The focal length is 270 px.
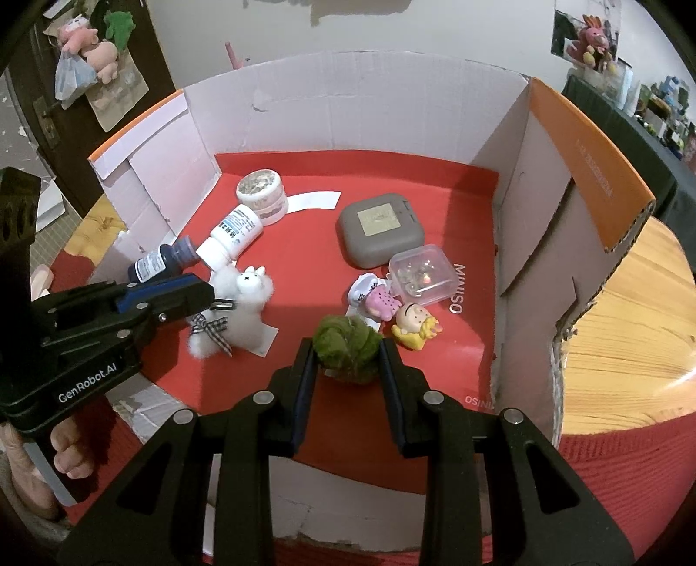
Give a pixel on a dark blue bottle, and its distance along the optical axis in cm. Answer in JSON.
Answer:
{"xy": [160, 261], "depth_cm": 15.9}

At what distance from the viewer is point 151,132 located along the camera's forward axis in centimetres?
15.1

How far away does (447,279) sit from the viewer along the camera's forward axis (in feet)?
0.45

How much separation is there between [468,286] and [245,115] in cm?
21.5

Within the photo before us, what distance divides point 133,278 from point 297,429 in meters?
0.17

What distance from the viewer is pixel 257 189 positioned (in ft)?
0.57

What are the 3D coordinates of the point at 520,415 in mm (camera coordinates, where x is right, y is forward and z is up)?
(54, 63, -43)

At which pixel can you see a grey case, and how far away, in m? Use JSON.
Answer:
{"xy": [380, 229], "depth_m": 0.157}

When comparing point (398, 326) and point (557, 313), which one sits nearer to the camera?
point (557, 313)

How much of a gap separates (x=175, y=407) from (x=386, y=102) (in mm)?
231

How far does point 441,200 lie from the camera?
7.34 inches

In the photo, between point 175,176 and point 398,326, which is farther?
point 175,176

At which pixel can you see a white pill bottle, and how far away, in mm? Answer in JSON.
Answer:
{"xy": [232, 235], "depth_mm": 165}

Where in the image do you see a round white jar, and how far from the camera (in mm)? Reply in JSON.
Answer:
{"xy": [263, 193], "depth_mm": 174}

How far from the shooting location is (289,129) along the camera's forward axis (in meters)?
0.19

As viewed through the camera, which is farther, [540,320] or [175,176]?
[175,176]

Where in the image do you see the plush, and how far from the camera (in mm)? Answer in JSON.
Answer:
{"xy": [247, 300], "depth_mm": 144}

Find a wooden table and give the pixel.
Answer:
[630, 314]

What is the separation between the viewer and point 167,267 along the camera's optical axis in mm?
162

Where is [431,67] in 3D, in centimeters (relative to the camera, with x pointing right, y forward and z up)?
(5.2, 12.2, 12.9)

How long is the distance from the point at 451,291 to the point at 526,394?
0.222 ft

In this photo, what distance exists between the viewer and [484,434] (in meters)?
0.06

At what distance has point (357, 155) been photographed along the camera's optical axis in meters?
0.19
